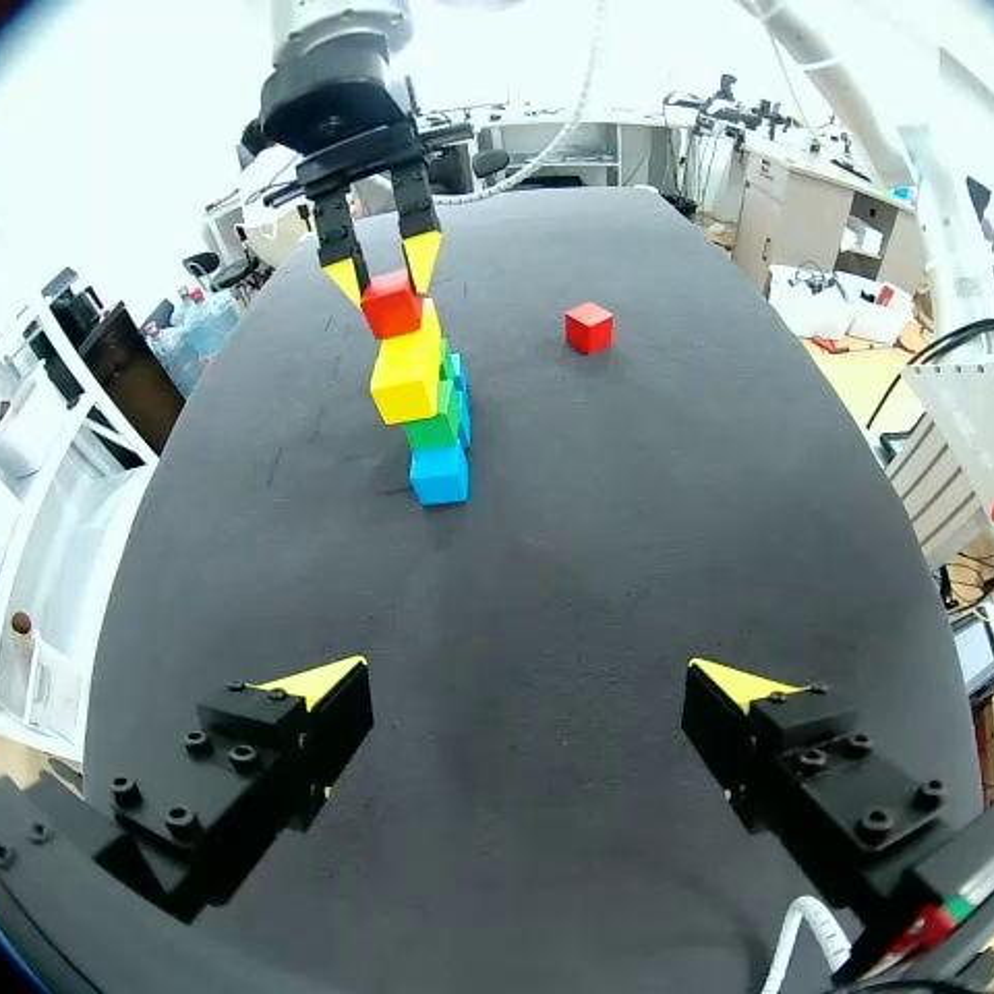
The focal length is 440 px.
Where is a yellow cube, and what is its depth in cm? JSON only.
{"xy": [406, 373], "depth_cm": 22.5}
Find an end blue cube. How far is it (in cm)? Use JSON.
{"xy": [437, 471], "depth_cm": 26.1}
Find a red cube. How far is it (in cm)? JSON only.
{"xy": [392, 305], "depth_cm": 22.8}
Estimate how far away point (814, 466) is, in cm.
27.8
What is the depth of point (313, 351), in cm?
40.9
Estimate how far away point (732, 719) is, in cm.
7.6
